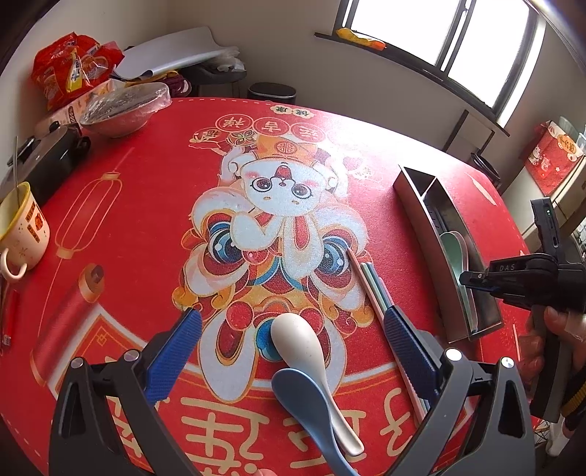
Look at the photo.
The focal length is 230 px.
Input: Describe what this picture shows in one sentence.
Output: A gripper's dark jaws reach over a red decorated tabletop with spoons, chopsticks and a dark open box, while another gripper-like device is held by a hand at the right.
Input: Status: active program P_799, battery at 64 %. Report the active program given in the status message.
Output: P_799
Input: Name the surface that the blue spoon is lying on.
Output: The red patterned tabletop
Input: How far away from the viewer does the point located at (147, 176) sit? Use a full sentence.
Output: The image puts the point located at (147, 176) at a depth of 26.5 centimeters.
Input: Which one's further back, the white spoon located at (304, 344) or the surface at (260, 167)? Use a full sentence.
Output: Looking at the white spoon located at (304, 344) and the surface at (260, 167), the one further back is the surface at (260, 167).
Input: Given the blue spoon located at (304, 399) and the surface at (336, 338), return the one farther from the camera. Use a full sentence.
Output: Of the blue spoon located at (304, 399) and the surface at (336, 338), the one sitting further away is the surface at (336, 338).
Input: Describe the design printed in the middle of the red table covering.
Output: It shows a cartoon animal-like character with big eyes, surrounded by colourful decorative swirls.
